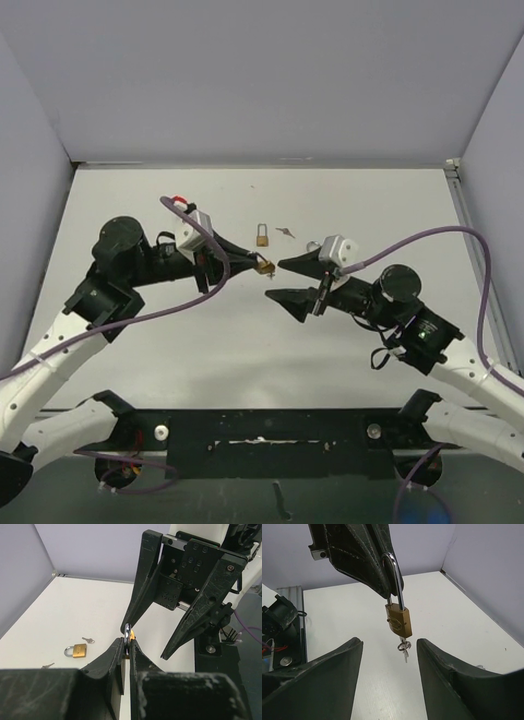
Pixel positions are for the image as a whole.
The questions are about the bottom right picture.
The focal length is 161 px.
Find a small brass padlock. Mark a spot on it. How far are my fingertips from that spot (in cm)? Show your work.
Where the fingertips would meet: pixel (389, 640), depth ≈ 14.9 cm
Small brass padlock: pixel (399, 620), depth ≈ 14.1 cm
Ahead = object depth - fingertip depth = 14.1 - 14.9 = -0.8 cm
Right of the fingertips ≈ 0.9 cm
Down from the fingertips ≈ -1.9 cm
Straight-line distance = √(ahead² + right² + down²) = √((-0.8)² + 0.9² + (-1.9)²) = 2.2 cm
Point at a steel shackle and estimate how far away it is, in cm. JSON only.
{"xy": [399, 589], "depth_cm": 13.9}
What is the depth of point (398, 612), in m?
0.14
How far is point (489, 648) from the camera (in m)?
0.55
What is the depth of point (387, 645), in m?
0.52
